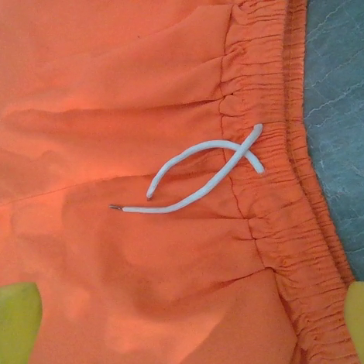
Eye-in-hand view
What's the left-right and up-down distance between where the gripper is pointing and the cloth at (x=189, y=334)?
Left by 0.2 centimetres, down by 10.0 centimetres.
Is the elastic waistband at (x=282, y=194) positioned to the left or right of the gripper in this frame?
Right.
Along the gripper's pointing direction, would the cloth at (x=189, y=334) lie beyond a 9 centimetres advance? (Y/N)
N.
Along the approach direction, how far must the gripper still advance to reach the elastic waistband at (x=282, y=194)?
10.6 centimetres.
